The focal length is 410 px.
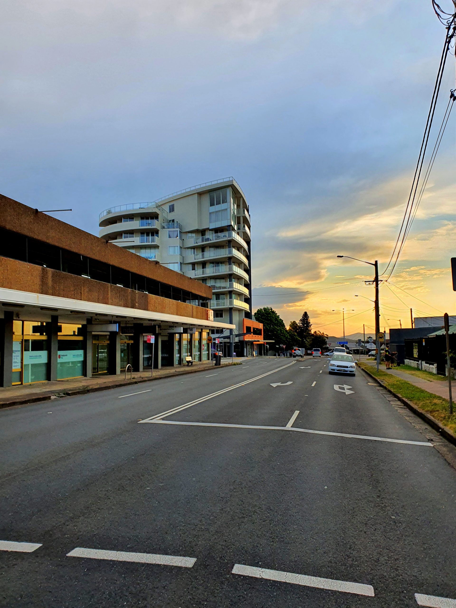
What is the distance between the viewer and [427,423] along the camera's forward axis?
10.1 m

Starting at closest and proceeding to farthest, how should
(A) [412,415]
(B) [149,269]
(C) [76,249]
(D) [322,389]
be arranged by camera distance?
1. (A) [412,415]
2. (D) [322,389]
3. (C) [76,249]
4. (B) [149,269]

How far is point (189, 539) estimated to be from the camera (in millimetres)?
3824

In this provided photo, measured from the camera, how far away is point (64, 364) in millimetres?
20906

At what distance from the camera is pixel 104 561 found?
3445 millimetres

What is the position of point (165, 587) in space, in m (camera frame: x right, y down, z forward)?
(-0.48, 2.16, 3.09)

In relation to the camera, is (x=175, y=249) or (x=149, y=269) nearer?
(x=149, y=269)

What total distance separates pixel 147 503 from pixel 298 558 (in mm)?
1911

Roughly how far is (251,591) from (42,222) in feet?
61.6

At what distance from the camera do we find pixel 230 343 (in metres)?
64.4

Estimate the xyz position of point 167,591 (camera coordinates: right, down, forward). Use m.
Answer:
(-0.46, 2.16, 3.05)

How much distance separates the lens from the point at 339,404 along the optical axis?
12961 millimetres

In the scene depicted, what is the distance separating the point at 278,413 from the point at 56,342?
1341 cm

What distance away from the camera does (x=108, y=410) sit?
447 inches

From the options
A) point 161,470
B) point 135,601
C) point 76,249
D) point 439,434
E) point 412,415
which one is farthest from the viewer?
point 76,249

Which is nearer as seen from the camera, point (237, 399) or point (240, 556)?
point (240, 556)

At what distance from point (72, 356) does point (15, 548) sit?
18.9 m

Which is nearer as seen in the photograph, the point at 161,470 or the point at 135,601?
the point at 135,601

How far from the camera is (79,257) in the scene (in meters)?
21.9

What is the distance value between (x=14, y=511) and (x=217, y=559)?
97.2 inches

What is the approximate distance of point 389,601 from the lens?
2.97m

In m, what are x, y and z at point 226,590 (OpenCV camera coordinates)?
(-0.01, 2.17, 3.07)

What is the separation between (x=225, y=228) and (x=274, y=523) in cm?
6640
